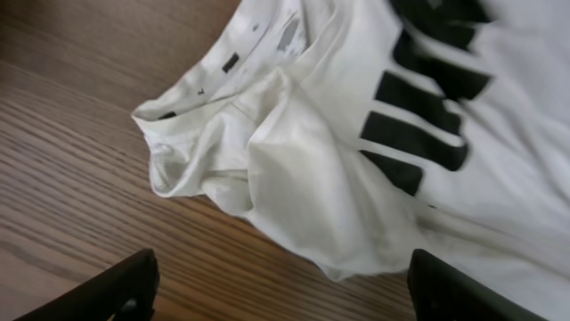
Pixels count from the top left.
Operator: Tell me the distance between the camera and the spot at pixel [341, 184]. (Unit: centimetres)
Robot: 19 centimetres.
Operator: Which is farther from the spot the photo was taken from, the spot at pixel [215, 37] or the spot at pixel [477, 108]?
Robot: The spot at pixel [477, 108].
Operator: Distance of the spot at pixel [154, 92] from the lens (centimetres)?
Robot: 20 centimetres.
